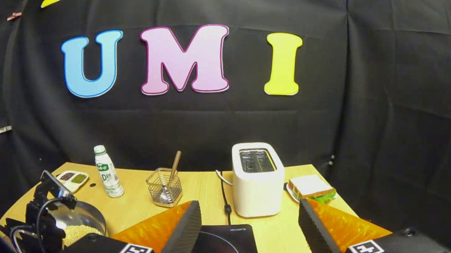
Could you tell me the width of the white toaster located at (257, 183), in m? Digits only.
0.121
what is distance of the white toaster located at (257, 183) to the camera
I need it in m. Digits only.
0.450
